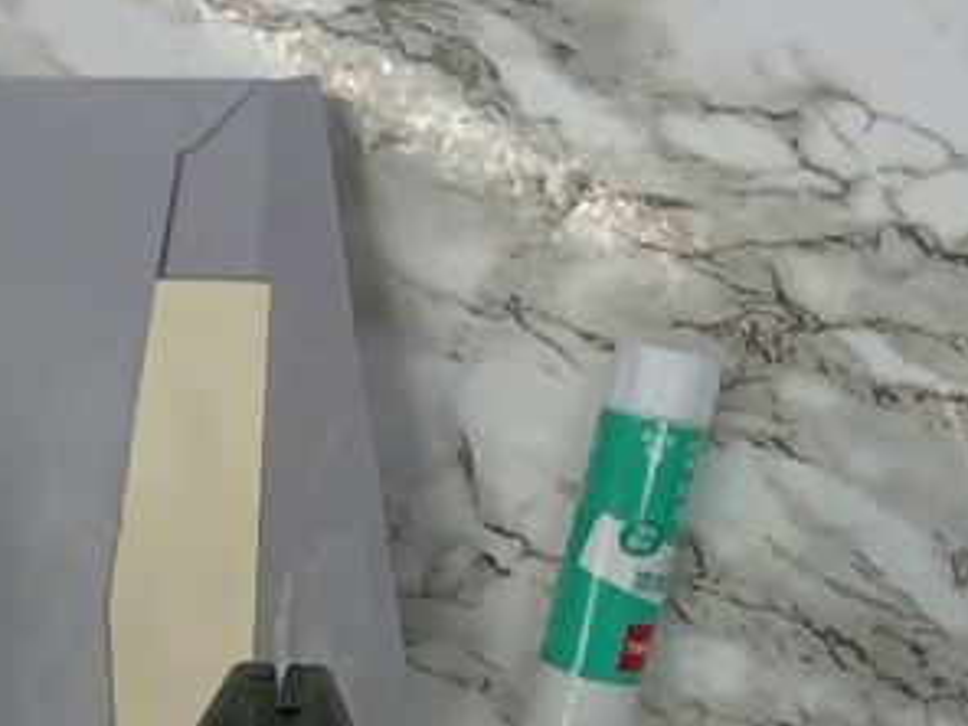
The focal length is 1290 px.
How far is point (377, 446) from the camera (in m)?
0.256
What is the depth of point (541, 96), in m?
0.240
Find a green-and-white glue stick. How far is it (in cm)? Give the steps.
Position in the image: (616, 567)
Edge pixels: (568, 556), (670, 582)
Size in the image = √((670 − 568)² + (582 − 556)²) = 105 px
Actual size ≈ 1.8 cm
Depth = focal length × actual size ÷ size in the image = 1290 × 1.8 ÷ 105 = 22.1 cm
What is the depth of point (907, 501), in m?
0.228
